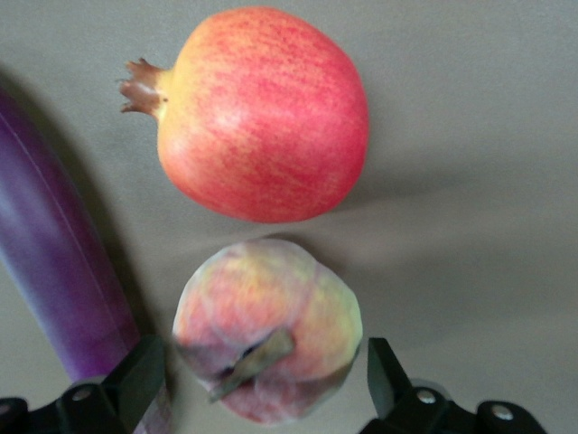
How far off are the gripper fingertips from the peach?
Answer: 1.4 inches.
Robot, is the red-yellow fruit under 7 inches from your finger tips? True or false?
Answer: True.
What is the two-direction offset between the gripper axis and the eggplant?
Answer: Left: 3.8 inches, then up: 1.6 inches.
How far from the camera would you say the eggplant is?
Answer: 6.2 inches.
